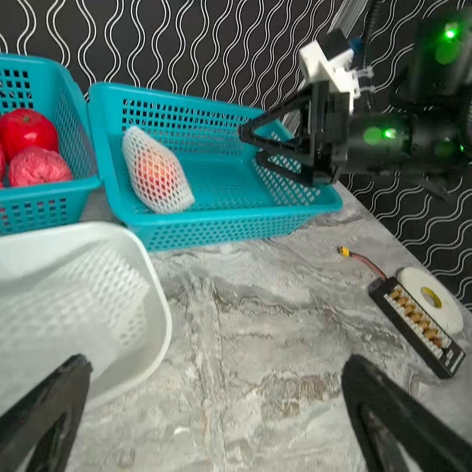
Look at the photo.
[INFO] jaw tip to the white tub located at [163, 315] distance: 0.173 m
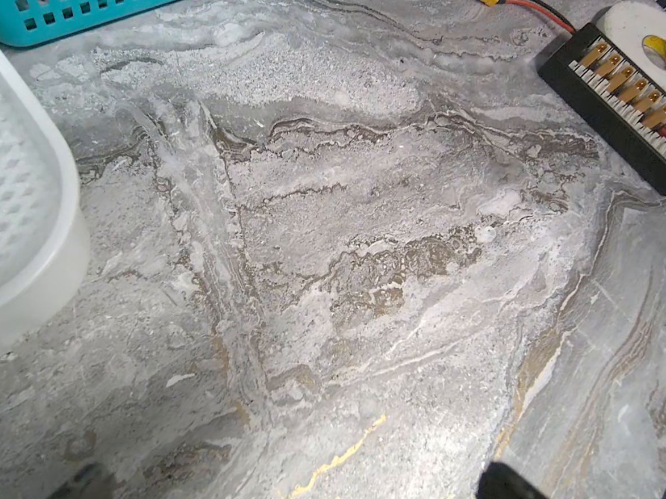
[INFO] jaw tip to the white tub located at [44, 280] distance: 0.121 m
